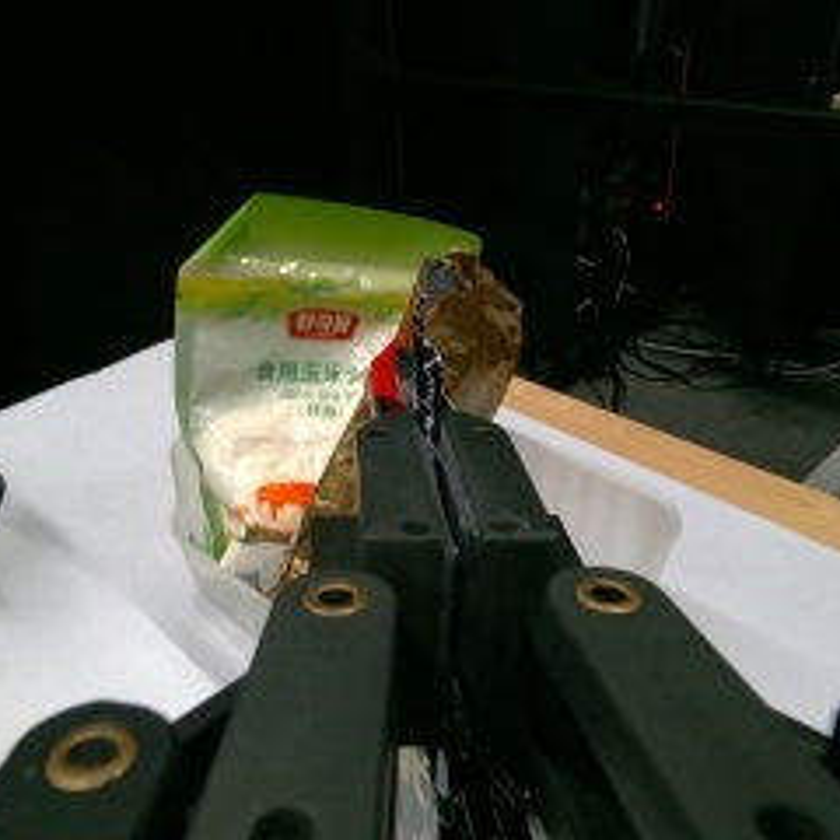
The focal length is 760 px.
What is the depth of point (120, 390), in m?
0.64
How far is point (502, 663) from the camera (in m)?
0.08
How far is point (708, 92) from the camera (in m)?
1.80
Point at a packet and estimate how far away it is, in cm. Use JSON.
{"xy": [299, 278], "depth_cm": 38.6}
